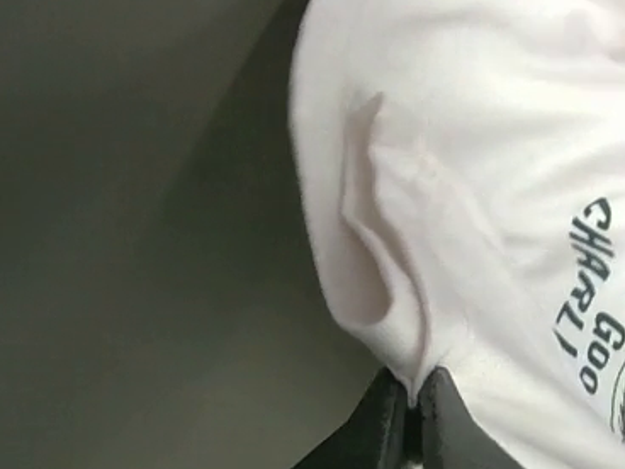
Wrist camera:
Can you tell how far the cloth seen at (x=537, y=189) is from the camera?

Looks like 27.9 cm.

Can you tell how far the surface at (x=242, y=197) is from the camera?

Looks like 23.1 cm.

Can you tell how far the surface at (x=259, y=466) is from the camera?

Looks like 24.2 cm.

